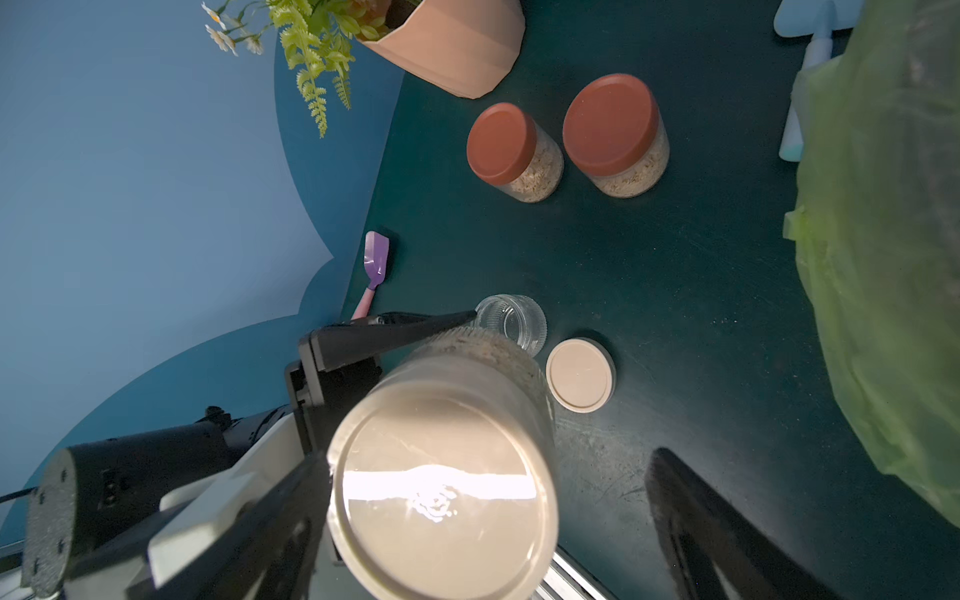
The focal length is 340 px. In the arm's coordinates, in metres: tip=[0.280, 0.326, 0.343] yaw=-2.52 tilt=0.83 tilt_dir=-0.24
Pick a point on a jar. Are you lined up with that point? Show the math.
Jar: pixel (515, 157)
Spot straight below the gripper: (500, 462)
Error right in the picture ≈ -0.110 m (as if seen from straight overhead; perspective puts the point's pixel right of the landing spot)
Error up in the picture ≈ 0.205 m
Picture right, in the arm's axes = (cos(yaw), sin(yaw)) = (cos(-2.52), sin(-2.52)) = (-0.813, -0.582)
Picture up, in the arm's axes = (-sin(yaw), cos(yaw)) = (0.582, -0.813)
Move = error right × picture right + error up × picture up = -0.110 × (-0.813, -0.582) + 0.205 × (0.582, -0.813) = (0.209, -0.103) m
Target = tip + move = (0.280, 0.326) + (0.209, -0.103) = (0.489, 0.223) m
Length of the move = √(0.209² + (-0.103)²) = 0.233 m
Lined up (within 0.02 m)? 0.233 ≥ 0.02, so no
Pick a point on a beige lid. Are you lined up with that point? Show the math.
Beige lid: pixel (581, 376)
Spot straight below the gripper: (500, 462)
Error right in the picture ≈ -0.080 m (as if seen from straight overhead; perspective puts the point's pixel right of the landing spot)
Error up in the picture ≈ -0.013 m (as if seen from straight overhead; perspective puts the point's pixel above the landing spot)
Picture right, in the arm's axes = (cos(yaw), sin(yaw)) = (cos(-2.52), sin(-2.52)) = (-0.813, -0.582)
Picture up, in the arm's axes = (-sin(yaw), cos(yaw)) = (0.582, -0.813)
Move = error right × picture right + error up × picture up = -0.080 × (-0.813, -0.582) + (-0.013) × (0.582, -0.813) = (0.057, 0.057) m
Target = tip + move = (0.280, 0.326) + (0.057, 0.057) = (0.337, 0.383) m
Length of the move = √(0.057² + 0.057²) = 0.081 m
Lined up (within 0.02 m)? 0.081 ≥ 0.02, so no
